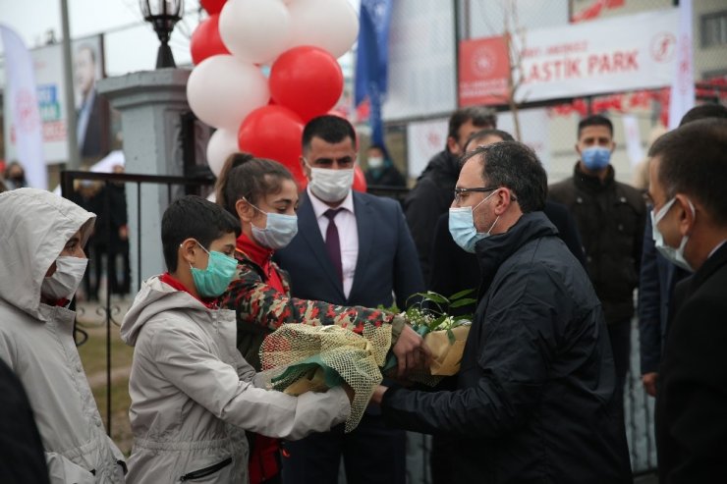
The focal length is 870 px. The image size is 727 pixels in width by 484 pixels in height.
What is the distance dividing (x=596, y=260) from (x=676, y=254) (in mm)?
3422

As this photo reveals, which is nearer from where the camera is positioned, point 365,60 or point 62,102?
point 365,60

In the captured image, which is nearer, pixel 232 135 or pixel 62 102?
pixel 232 135

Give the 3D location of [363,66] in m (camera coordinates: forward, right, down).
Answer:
(11.29, 0.01, -2.27)

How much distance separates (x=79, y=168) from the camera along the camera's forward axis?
1584 centimetres

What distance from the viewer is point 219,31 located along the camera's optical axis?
5.52m

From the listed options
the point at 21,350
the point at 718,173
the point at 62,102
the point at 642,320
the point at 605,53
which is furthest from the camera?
the point at 62,102

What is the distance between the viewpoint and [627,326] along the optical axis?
18.5ft

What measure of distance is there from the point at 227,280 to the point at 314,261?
108 centimetres

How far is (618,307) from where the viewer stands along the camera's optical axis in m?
5.55

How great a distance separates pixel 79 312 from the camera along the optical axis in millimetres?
4918

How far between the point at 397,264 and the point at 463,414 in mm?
1716

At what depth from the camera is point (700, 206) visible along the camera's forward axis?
214 cm

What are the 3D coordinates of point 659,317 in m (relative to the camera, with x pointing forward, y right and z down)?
(4.85, 1.65, 0.42)

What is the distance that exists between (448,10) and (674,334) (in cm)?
1018

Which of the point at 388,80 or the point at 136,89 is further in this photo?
the point at 388,80

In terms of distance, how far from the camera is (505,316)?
8.84 feet

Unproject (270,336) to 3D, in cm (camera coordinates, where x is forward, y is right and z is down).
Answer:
(301, -32, 33)

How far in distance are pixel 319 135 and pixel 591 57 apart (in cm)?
746

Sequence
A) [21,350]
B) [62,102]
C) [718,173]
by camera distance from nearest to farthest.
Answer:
1. [718,173]
2. [21,350]
3. [62,102]

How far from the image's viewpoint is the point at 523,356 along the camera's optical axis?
2.62 meters

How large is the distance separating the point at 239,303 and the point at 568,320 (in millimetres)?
1279

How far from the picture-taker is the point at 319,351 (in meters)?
2.96
